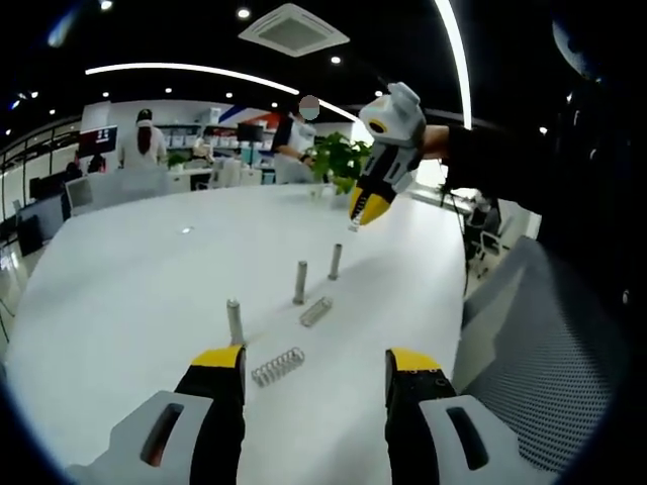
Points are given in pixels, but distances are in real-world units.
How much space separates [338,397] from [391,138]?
30.5cm

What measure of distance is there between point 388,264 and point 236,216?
454 millimetres

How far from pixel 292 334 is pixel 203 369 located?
0.15 m

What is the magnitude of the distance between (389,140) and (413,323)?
0.833 feet

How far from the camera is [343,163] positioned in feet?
2.70

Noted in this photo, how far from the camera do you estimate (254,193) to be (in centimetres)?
101.6

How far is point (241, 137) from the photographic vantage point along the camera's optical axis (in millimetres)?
3106

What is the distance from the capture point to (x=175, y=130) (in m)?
3.14

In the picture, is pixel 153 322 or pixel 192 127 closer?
pixel 153 322

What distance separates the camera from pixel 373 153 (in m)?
0.30

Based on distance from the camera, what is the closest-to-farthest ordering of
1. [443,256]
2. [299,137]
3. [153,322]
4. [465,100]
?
[153,322]
[443,256]
[299,137]
[465,100]

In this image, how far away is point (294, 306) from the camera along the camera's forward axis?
268 millimetres

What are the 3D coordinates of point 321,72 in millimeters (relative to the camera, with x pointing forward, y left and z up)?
(3128, -22, 3484)

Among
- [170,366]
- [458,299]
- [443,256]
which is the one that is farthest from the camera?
[443,256]

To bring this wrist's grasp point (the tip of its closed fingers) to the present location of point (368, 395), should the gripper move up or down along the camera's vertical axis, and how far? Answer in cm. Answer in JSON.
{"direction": "down", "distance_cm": 7.4}

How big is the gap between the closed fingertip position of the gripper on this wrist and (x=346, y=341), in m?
0.12

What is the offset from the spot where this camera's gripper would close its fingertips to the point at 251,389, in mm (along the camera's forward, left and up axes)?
(33, 63, -62)

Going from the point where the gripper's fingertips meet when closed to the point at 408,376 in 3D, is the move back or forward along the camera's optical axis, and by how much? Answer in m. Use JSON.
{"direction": "back", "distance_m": 0.043}

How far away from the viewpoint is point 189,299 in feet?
0.79

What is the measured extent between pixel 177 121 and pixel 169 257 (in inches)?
185.56

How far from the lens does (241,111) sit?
13.144ft

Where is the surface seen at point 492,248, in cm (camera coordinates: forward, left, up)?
(262.4, -276.5, 2.7)

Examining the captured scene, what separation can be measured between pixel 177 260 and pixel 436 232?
33.38 inches

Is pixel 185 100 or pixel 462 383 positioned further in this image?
pixel 185 100

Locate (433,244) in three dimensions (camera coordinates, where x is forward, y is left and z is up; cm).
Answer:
(61.3, -35.6, 1.8)

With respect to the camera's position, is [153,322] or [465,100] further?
[465,100]

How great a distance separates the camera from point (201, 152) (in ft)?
8.63
